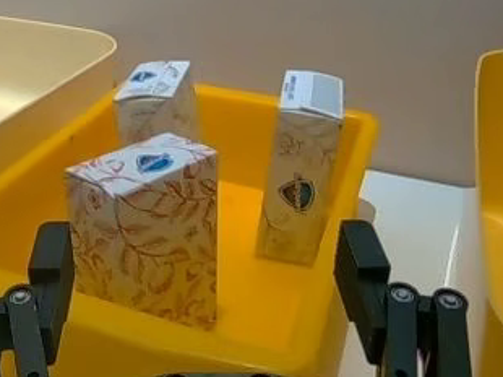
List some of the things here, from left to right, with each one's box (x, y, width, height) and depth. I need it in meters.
- patterned cardboard box: [67, 133, 150, 195]; 0.270 m
- patterned cardboard box: [114, 62, 84, 83]; 0.351 m
- patterned cardboard box: [256, 72, 88, 193]; 0.357 m

